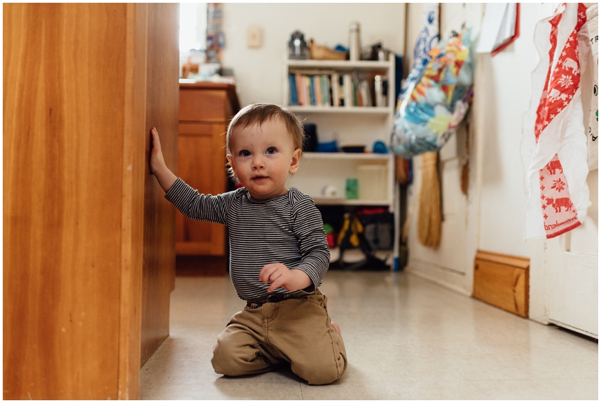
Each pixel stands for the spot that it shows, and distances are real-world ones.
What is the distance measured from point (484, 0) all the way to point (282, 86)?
1.53m

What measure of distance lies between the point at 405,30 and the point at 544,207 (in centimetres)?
236

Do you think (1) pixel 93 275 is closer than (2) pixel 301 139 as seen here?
Yes

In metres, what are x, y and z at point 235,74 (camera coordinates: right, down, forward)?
(-0.43, -0.85, 3.31)

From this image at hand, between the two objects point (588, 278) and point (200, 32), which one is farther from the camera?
point (200, 32)

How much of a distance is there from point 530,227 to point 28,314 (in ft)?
3.88

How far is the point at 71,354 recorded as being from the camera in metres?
0.71

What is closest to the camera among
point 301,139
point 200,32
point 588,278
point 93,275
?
point 93,275

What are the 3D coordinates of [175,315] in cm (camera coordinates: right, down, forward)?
(-38, 35, 151)

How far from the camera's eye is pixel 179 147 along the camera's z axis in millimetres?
2398

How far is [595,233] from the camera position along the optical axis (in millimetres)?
1241

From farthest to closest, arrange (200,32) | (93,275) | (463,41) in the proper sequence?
1. (200,32)
2. (463,41)
3. (93,275)

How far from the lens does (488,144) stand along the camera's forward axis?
1.94 m

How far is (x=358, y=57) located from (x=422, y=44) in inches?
19.9

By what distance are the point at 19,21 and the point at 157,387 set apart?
623 mm

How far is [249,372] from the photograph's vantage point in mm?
952

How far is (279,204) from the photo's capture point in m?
1.01

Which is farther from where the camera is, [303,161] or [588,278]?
[303,161]

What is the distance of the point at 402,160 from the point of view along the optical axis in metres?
3.07

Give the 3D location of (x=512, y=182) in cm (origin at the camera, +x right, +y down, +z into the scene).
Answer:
(74, -7, 172)

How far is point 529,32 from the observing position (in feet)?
5.33

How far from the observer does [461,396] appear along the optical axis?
0.84 meters

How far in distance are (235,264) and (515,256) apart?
3.60 ft
